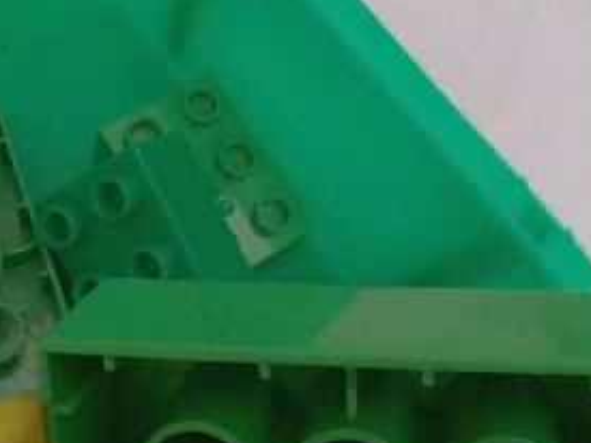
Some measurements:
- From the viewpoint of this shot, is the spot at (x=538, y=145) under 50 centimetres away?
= Yep.
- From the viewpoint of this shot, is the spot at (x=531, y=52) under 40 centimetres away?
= Yep.
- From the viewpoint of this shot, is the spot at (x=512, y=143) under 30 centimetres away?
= Yep.
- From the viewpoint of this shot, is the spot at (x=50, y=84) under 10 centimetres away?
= Nope.
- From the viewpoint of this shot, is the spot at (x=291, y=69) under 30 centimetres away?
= Yep.
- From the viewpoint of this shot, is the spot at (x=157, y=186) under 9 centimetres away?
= Nope.
